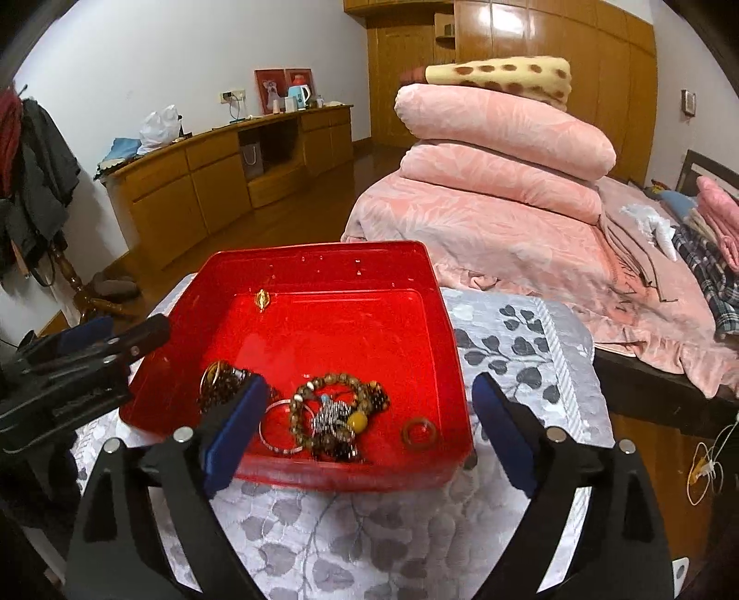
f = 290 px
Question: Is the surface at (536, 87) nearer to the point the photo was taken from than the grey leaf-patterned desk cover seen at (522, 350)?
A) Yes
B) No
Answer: B) No

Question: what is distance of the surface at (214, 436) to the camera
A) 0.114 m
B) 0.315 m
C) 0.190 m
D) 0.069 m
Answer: D) 0.069 m

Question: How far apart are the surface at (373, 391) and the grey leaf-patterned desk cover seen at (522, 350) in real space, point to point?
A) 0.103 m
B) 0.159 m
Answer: B) 0.159 m

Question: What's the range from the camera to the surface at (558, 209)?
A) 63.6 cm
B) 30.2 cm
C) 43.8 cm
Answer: A) 63.6 cm

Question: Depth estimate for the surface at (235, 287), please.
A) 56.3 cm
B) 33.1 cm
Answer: B) 33.1 cm

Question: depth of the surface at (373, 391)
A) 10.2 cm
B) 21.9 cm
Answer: B) 21.9 cm

